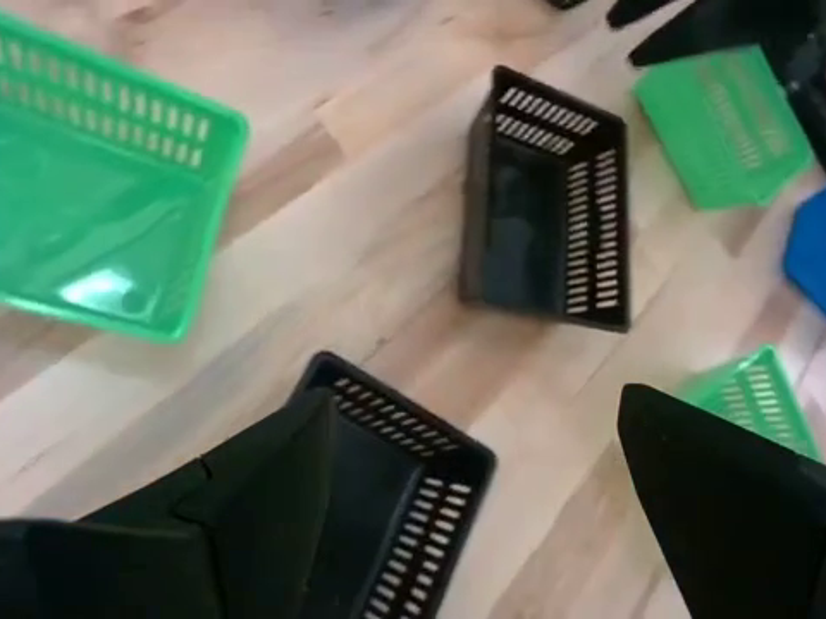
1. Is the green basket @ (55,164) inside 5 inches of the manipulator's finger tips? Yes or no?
no
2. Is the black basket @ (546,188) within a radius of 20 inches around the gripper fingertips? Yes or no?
yes
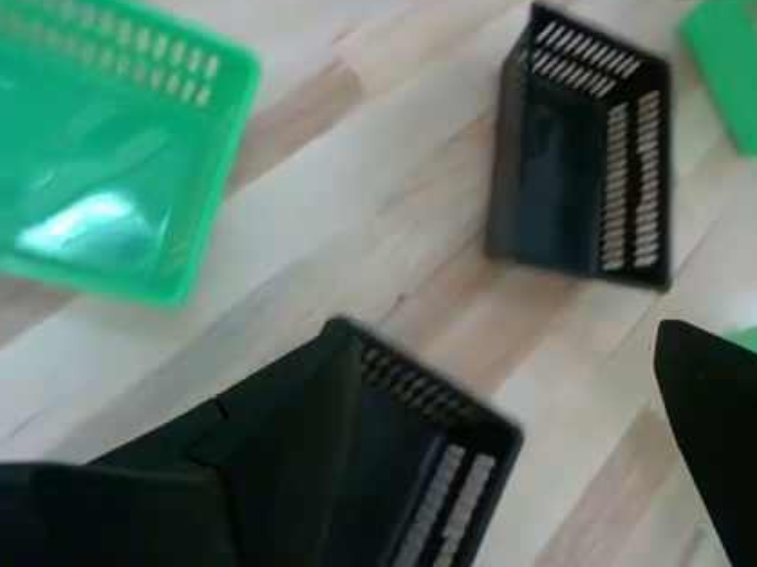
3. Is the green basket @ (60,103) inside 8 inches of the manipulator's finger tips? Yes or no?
no
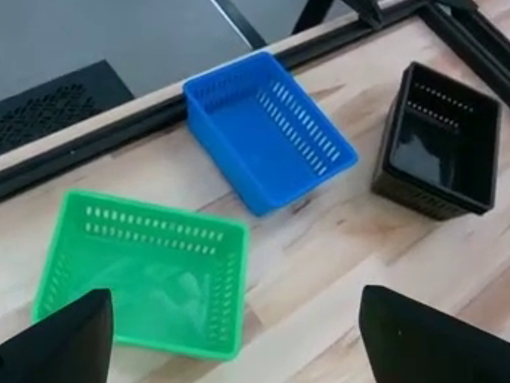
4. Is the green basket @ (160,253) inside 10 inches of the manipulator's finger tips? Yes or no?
no
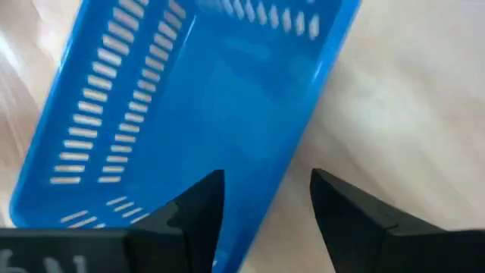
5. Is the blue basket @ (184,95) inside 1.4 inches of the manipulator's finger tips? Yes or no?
no
